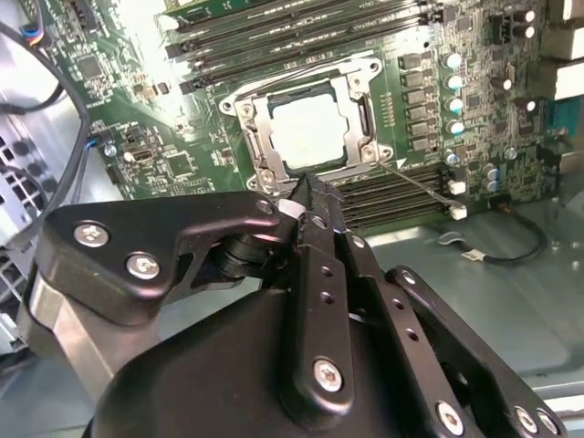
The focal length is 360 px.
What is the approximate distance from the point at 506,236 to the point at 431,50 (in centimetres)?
12.9

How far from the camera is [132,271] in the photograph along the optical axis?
0.067m

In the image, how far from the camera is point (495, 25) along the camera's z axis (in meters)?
0.204

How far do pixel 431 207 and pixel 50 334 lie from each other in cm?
24.2

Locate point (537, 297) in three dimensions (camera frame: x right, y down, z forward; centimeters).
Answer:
(13.4, 4.3, 19.4)

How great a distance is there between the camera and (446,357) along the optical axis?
9.8cm

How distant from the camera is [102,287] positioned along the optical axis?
6.4 centimetres

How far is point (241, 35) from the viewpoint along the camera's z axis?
0.208m

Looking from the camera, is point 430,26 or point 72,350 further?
point 430,26

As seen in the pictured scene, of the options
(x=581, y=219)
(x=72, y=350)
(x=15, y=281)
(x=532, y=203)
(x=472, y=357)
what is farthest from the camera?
(x=532, y=203)

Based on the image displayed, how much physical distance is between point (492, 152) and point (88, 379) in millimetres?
259

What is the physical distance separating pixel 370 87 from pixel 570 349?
0.568ft

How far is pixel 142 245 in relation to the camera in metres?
0.074

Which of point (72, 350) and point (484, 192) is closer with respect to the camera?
point (72, 350)

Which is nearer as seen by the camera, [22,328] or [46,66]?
[22,328]

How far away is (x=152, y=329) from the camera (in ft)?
0.232

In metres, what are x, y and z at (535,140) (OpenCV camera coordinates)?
(0.163, -0.051, 0.238)

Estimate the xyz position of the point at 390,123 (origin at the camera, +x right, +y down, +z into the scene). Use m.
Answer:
(0.065, -0.061, 0.234)

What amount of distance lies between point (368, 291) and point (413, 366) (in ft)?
0.090

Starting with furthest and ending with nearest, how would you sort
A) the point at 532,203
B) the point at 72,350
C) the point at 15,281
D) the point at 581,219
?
the point at 532,203, the point at 15,281, the point at 581,219, the point at 72,350

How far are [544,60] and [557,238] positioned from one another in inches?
4.15

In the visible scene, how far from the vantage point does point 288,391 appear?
60 mm

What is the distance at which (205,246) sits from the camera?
0.309ft
